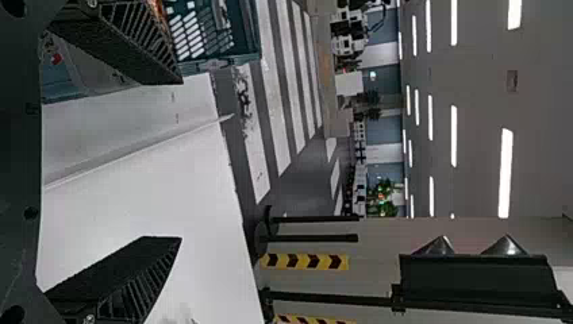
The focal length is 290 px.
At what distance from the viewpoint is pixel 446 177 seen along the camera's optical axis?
6.631 meters

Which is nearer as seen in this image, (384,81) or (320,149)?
(320,149)

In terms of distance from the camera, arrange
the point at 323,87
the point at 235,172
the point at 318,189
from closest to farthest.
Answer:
the point at 235,172, the point at 318,189, the point at 323,87

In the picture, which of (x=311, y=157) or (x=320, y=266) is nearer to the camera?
(x=320, y=266)

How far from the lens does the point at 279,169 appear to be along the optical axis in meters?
3.371

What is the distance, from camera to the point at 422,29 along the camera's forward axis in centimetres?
825.4

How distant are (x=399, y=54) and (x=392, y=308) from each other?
522.47 inches

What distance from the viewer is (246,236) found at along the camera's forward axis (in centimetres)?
245.3

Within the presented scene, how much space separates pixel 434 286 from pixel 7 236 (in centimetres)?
185.2

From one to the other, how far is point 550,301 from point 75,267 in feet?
6.503

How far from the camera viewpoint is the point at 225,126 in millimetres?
2222

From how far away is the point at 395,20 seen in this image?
12.673 m

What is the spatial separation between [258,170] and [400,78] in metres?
12.174

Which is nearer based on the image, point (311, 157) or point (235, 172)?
point (235, 172)

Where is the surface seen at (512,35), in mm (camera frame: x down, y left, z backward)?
(-1445, -2608, -3347)

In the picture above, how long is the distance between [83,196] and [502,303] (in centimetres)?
188.1

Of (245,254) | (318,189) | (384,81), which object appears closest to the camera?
(245,254)

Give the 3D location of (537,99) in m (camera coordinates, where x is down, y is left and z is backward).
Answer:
(-0.625, -2.538, -2.940)

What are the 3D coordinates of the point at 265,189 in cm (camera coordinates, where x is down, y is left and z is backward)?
(29.0, 21.0, -293.0)

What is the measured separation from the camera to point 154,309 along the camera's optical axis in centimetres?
42.5

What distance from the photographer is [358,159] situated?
46.658 ft

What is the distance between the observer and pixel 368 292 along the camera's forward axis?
2472 mm

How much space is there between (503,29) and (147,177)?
4.545 meters
